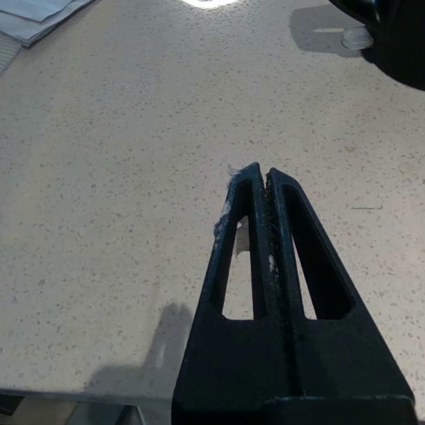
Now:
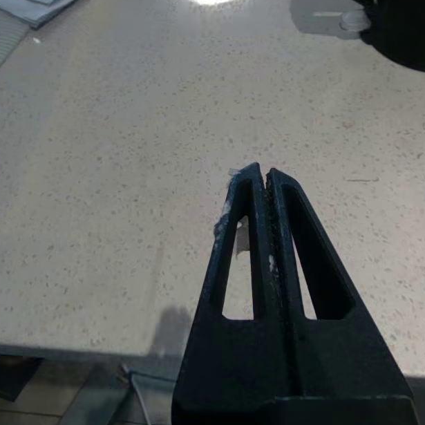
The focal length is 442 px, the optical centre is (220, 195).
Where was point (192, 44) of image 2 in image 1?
[189, 63]
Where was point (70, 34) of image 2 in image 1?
[63, 53]
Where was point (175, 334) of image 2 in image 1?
[172, 376]
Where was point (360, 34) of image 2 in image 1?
[362, 52]
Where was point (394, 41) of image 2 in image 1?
[397, 60]
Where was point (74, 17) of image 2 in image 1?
[68, 35]
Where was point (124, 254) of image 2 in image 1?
[119, 289]
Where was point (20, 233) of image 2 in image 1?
[10, 267]
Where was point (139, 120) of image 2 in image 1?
[135, 145]
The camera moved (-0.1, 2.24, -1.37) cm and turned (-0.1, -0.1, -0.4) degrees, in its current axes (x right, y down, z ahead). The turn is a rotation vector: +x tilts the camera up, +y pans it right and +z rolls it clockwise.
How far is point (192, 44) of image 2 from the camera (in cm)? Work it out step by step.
Same point in image 1: (189, 63)
Lens distortion: small
Without the rotation = (189, 63) rotated by (0.1, 0.1, 0.4) degrees = (191, 62)
Disparity in y = 62 − 44 = 18 px
Pixels from centre = 62 − 195 = -133 px
Depth = (focal length × move down − pixels from centre × move ahead) ÷ disparity = (442 × 2.24 − (-133) × (-1.37)) ÷ 18 = (990.08 − 182.21) ÷ 18 = 807.87 ÷ 18 = 44.9 cm
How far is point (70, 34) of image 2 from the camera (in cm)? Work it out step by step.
Same point in image 1: (63, 53)
Lens distortion: small
Without the rotation = (63, 53) rotated by (0.1, 0.1, 0.4) degrees = (65, 51)
Disparity in y = 51 − 34 = 17 px
Pixels from centre = 51 − 195 = -144 px
Depth = (focal length × move down − pixels from centre × move ahead) ÷ disparity = (442 × 2.24 − (-144) × (-1.37)) ÷ 17 = (990.08 − 197.28) ÷ 17 = 792.8 ÷ 17 = 46.6 cm
